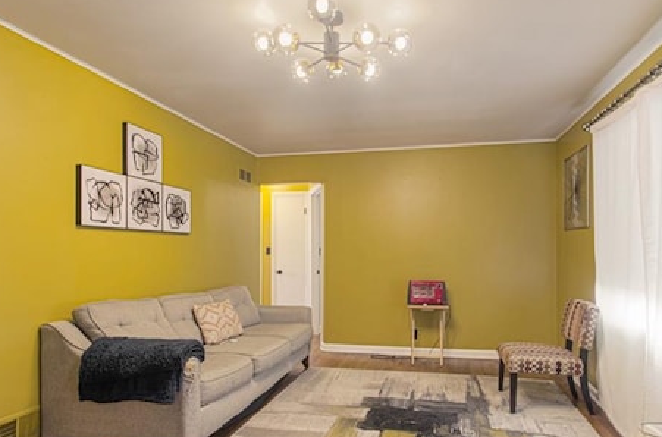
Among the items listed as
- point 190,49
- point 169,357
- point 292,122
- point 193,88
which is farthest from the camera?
point 292,122

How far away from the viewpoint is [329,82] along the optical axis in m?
2.76

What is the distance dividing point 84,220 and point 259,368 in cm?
150

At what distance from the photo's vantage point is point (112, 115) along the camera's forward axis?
2924 millimetres

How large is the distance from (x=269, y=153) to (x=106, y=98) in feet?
7.00

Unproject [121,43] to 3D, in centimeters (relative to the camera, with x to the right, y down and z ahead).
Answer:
(-120, -102, 243)

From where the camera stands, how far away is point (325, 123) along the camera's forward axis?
143 inches

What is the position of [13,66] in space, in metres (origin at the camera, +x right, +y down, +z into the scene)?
(-1.70, -0.81, 2.34)

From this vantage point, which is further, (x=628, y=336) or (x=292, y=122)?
(x=292, y=122)

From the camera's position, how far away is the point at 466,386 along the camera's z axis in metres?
3.09

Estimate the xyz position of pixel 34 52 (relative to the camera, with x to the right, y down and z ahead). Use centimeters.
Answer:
(-166, -94, 244)

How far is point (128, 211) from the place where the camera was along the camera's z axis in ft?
9.70

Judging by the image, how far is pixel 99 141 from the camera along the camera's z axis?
2.80 m

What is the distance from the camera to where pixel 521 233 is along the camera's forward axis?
3.89 m

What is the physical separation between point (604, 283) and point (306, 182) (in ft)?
11.1

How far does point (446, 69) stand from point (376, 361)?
3053 millimetres

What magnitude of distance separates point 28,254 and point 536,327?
4.40 meters

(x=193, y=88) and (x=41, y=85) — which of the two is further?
(x=193, y=88)

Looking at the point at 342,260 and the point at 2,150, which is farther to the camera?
the point at 342,260

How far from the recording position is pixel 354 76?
2.65 metres

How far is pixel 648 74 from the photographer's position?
189cm

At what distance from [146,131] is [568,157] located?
3.82 metres

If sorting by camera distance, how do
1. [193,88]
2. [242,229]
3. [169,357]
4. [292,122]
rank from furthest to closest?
1. [242,229]
2. [292,122]
3. [193,88]
4. [169,357]
